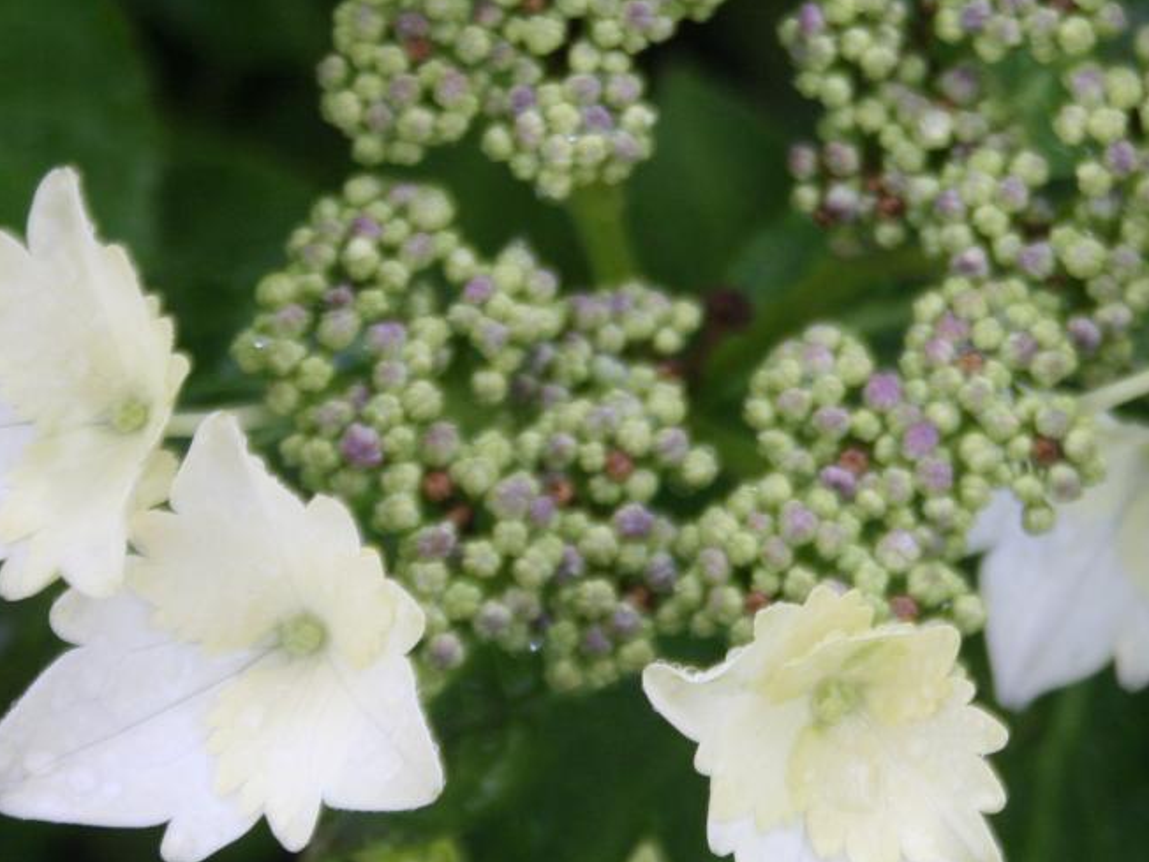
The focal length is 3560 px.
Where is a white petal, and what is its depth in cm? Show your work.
Position in the image: (120, 734)
Edges: (44, 670), (235, 838)
Size in the image = sqrt((235 - 44)^2 + (838 - 670)^2) = 254 px
Real size: about 2.0 cm
Distance = focal length * real size / size in the image = 3560 * 2.0 / 254 = 28.0 cm
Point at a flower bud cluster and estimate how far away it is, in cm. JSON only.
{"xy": [991, 94], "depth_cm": 31.8}
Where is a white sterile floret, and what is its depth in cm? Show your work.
Position in the image: (226, 672)
Edges: (0, 808), (388, 577)
Size in the image = sqrt((388 - 0)^2 + (808 - 577)^2) = 452 px
Real size: about 3.6 cm
Distance = focal length * real size / size in the image = 3560 * 3.6 / 452 = 28.4 cm
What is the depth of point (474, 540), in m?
0.299
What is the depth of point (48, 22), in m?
0.388
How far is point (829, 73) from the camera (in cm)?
31.7
